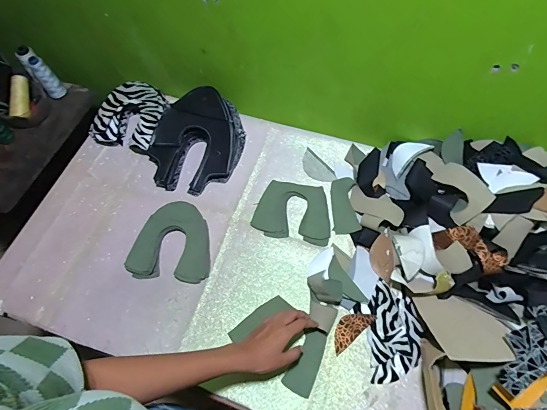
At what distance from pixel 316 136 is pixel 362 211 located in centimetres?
23.7

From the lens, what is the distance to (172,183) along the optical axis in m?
0.809

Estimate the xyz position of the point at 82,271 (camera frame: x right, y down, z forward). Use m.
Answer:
(-0.396, 0.137, 0.725)

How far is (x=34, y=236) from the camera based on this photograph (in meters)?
0.765

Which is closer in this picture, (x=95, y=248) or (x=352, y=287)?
(x=352, y=287)

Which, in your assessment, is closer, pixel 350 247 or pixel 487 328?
pixel 487 328

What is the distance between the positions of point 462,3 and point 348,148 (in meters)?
0.346

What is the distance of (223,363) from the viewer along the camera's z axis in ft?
1.644

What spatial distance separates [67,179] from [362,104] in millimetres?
715

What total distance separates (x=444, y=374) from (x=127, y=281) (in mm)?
610

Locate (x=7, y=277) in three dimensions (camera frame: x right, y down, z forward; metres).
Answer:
(-0.544, 0.149, 0.714)

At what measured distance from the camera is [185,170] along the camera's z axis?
829mm

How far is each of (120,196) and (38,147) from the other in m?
0.279

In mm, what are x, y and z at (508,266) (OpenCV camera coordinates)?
(415, 109, 617)

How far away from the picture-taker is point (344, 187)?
2.548ft

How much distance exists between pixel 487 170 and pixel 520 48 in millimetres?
221

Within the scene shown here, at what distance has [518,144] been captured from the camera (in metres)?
0.683

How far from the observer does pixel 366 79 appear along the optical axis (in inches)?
29.37

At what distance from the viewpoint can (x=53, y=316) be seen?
68.8 cm

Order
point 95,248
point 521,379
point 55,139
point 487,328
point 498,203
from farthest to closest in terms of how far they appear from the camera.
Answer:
point 55,139, point 95,248, point 498,203, point 487,328, point 521,379

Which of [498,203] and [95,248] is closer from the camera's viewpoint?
[498,203]

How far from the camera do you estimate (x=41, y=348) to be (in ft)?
1.107

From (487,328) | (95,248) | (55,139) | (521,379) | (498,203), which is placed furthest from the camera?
(55,139)
